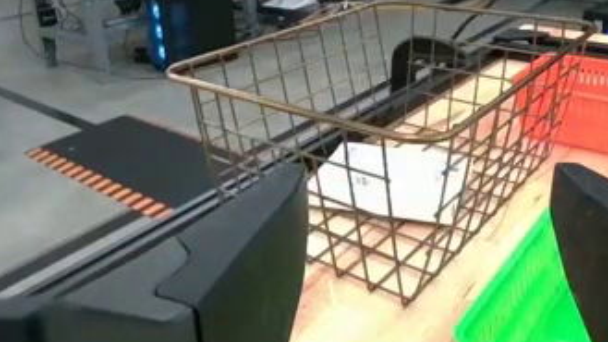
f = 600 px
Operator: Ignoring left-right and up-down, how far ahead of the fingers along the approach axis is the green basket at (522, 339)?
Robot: ~15.3 centimeters
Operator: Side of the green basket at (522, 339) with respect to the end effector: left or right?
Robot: Right
